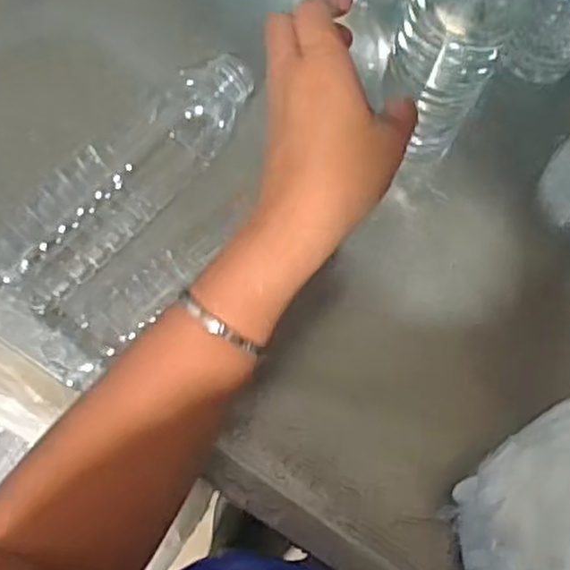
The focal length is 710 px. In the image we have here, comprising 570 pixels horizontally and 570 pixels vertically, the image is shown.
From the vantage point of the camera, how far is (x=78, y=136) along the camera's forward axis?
0.54 metres

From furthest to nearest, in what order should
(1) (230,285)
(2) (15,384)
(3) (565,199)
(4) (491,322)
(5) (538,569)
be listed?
(2) (15,384), (4) (491,322), (3) (565,199), (5) (538,569), (1) (230,285)

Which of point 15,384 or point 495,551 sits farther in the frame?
point 15,384

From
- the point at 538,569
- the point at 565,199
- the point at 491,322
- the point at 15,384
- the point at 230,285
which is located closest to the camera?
the point at 230,285

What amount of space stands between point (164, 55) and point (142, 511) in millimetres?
365

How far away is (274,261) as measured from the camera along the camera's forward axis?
344 mm

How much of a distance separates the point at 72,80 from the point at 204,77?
0.10m

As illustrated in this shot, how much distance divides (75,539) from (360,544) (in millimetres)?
210

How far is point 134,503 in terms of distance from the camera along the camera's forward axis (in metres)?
0.33

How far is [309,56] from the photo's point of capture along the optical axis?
1.219 ft

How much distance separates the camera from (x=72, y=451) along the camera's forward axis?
1.054ft

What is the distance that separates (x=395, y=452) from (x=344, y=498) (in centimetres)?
4.8

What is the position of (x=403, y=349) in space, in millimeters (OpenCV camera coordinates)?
(83, 45, 492)

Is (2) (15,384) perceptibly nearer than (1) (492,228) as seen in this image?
No

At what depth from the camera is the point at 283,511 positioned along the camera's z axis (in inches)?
17.85

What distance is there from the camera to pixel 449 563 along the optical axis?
0.46 meters

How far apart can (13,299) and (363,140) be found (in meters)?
0.27

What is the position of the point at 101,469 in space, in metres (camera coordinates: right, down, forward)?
(-0.082, 0.083, 0.318)

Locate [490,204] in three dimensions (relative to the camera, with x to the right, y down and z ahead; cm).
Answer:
(15.0, -5.8, 51.6)

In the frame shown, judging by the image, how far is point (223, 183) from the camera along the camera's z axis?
50.0 cm

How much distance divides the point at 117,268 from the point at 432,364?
0.23m

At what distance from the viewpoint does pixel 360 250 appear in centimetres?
49.6

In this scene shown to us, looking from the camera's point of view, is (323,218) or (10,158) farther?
(10,158)
